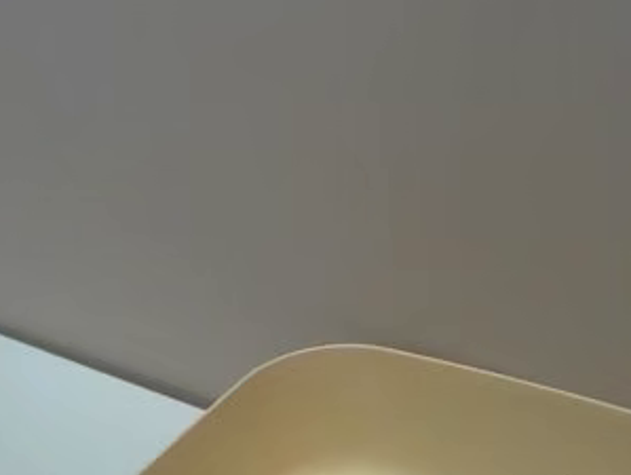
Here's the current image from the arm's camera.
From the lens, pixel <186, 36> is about 366 mm away.
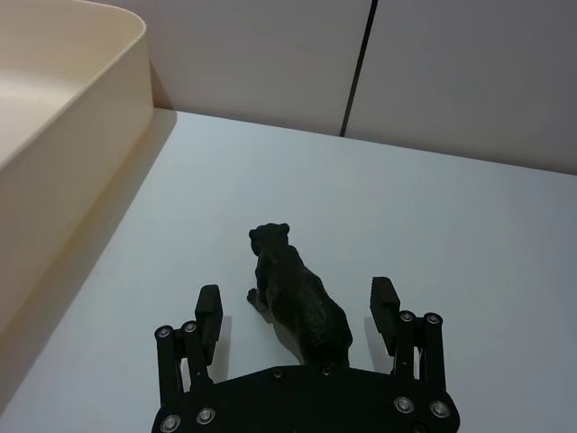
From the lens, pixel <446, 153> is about 352 mm away.
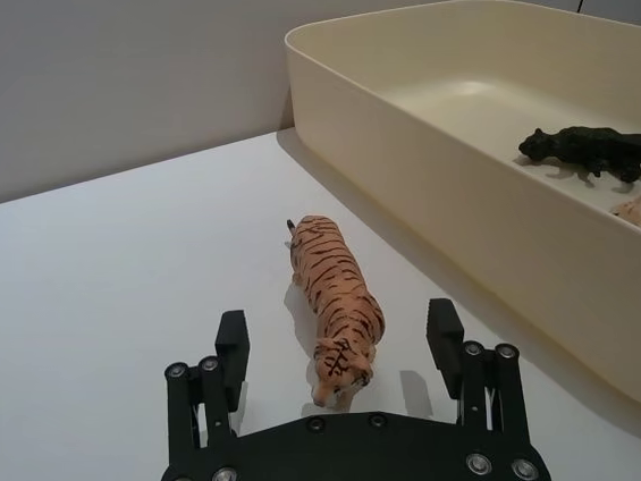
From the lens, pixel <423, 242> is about 270 mm away.
